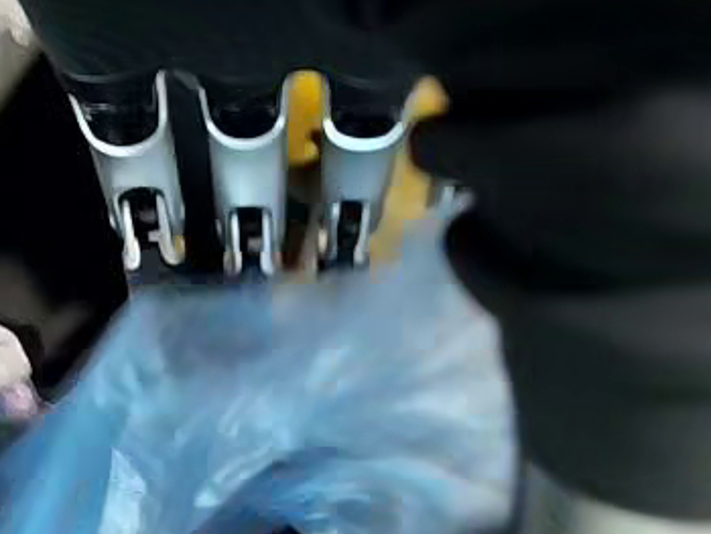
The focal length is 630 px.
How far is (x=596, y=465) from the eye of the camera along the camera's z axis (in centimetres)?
9.3

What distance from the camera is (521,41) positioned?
0.193 feet

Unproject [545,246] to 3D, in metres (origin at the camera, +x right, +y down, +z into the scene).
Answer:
(0.020, -0.002, 0.069)

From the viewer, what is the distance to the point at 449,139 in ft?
0.241

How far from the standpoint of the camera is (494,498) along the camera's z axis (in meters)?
0.123

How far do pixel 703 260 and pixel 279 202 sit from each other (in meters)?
0.108

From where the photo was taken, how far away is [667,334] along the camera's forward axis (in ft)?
0.232

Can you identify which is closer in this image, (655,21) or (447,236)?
(655,21)

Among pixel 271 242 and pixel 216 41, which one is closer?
pixel 216 41

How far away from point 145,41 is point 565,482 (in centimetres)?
8.6

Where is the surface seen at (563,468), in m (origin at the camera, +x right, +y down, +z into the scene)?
(0.032, 0.031, 0.096)

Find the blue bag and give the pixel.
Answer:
[234, 480]

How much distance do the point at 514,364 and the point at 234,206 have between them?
0.286ft

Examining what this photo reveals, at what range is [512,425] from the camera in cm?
10.7

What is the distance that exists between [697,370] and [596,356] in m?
0.011

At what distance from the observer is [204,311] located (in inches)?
5.05

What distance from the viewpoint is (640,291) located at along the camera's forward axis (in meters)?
0.071

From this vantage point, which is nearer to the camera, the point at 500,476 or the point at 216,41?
the point at 216,41
